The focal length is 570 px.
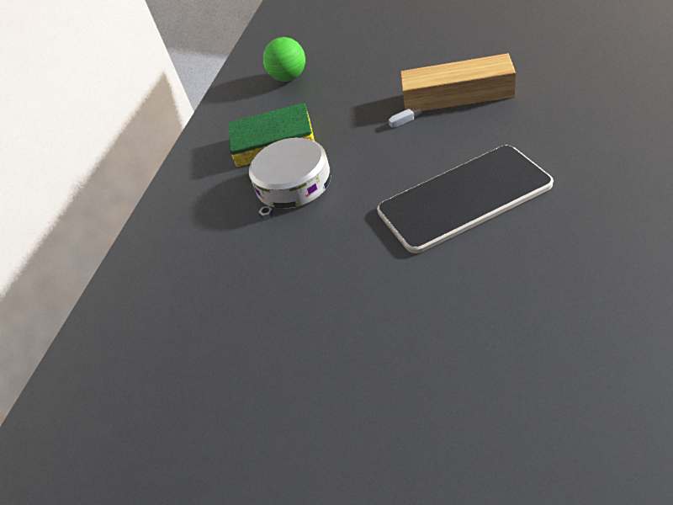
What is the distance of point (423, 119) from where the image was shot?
669mm

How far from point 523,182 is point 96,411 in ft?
1.447

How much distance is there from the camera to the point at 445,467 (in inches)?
15.51

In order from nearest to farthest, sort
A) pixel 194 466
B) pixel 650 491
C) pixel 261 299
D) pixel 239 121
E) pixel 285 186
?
pixel 650 491 < pixel 194 466 < pixel 261 299 < pixel 285 186 < pixel 239 121

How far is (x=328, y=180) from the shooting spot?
24.14 inches

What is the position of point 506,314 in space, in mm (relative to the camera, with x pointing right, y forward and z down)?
(140, 467, 51)

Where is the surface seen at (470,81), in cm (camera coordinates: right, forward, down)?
(15.3, 64.8, -19.5)

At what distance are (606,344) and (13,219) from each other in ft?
2.480

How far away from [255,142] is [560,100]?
13.76 inches

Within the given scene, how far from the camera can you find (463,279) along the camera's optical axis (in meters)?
0.500

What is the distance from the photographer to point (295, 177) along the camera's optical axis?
585 mm

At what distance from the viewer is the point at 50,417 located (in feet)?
1.595

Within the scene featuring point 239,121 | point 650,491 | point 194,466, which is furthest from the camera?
point 239,121

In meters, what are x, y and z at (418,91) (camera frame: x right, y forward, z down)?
(0.095, 0.659, -0.186)

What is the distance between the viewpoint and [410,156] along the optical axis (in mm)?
627

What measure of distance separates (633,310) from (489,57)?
35.7 centimetres

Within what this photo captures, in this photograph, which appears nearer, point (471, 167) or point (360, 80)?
point (471, 167)

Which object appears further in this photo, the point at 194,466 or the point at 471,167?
the point at 471,167

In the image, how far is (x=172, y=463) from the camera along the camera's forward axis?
0.436m

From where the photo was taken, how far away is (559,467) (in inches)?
14.94

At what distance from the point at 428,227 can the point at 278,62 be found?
0.347 metres

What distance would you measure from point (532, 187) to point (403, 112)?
19.1cm

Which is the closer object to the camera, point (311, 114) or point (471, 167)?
point (471, 167)
